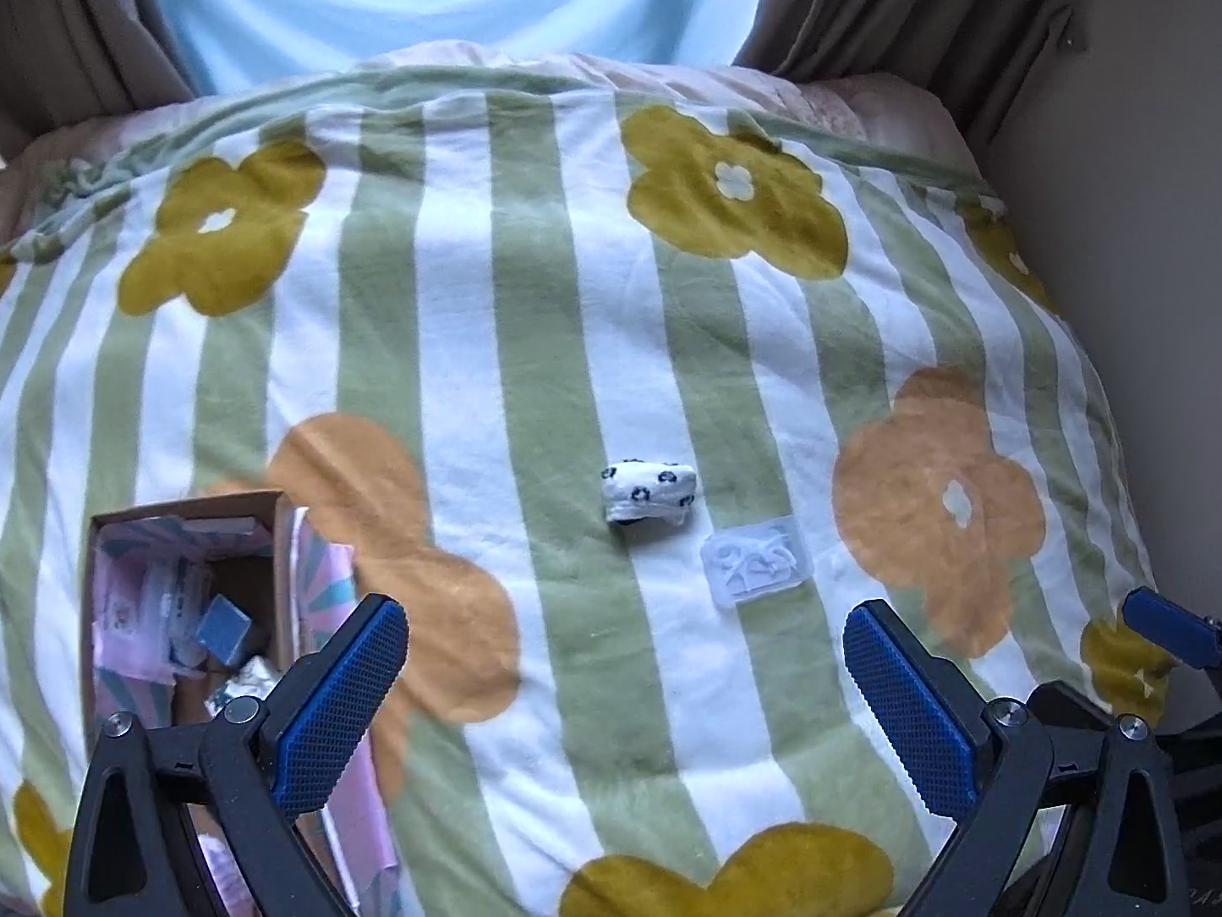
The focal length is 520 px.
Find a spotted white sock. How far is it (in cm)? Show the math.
Location: (638, 491)
Endpoints: (601, 491), (696, 492)
Size in the image = sqrt((696 - 601)^2 + (492 - 491)^2) = 95 px
Actual size ≈ 7.2 cm
Depth = focal length * actual size / size in the image = 520 * 7.2 / 95 = 39.4 cm
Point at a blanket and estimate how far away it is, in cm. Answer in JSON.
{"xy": [408, 300], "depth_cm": 40.9}
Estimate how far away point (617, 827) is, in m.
0.28
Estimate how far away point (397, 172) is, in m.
0.46
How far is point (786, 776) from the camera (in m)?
0.31
